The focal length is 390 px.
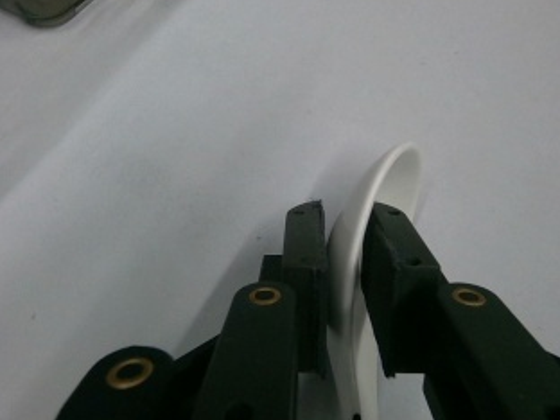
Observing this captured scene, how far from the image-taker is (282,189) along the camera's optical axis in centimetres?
12.7

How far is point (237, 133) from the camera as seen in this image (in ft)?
0.443

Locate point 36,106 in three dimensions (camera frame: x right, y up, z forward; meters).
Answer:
(-0.081, 0.034, 0.135)

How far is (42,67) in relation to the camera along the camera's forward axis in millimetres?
142

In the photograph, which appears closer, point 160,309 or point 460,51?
point 160,309

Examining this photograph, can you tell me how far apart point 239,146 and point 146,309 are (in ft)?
0.193

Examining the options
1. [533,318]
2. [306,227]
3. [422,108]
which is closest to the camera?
[306,227]

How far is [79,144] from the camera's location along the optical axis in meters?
0.130

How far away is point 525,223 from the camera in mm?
126

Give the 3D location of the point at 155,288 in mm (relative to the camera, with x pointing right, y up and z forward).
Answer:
(-35, -22, 113)

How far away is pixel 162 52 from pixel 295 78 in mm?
50

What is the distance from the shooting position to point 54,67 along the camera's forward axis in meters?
0.142

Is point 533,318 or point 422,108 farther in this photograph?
point 422,108

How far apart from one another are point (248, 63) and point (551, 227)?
12.3 centimetres

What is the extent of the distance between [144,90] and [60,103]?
0.090ft

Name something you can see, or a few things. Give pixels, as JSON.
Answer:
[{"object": "white spoon", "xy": [383, 187]}]

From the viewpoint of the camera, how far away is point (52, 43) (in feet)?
0.481

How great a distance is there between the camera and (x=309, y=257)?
0.079m
